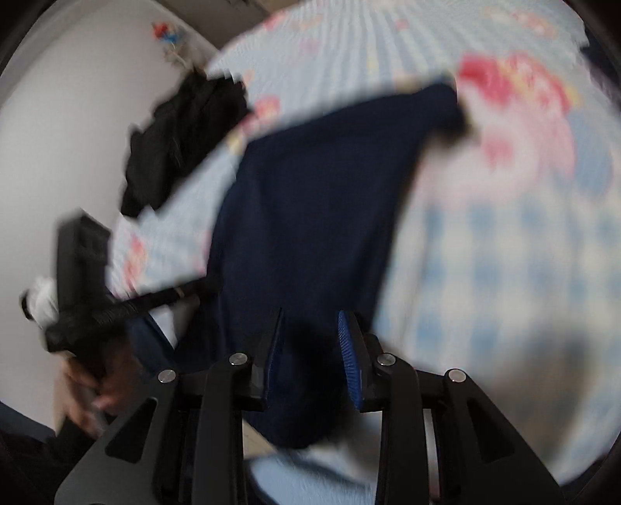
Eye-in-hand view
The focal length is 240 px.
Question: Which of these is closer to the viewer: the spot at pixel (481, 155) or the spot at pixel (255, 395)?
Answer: The spot at pixel (255, 395)

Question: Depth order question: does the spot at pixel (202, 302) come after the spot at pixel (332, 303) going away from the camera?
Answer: Yes

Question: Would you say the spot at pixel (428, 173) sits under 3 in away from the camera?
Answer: No

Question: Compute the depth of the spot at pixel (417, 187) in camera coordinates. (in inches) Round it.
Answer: Roughly 6 in

